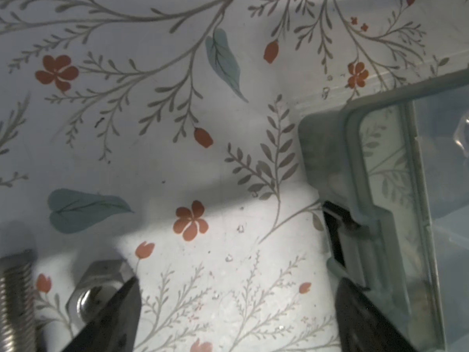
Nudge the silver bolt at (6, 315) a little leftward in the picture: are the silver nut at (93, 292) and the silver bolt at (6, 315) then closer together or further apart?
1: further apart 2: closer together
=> 1
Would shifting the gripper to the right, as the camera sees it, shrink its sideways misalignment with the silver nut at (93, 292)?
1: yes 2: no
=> 2
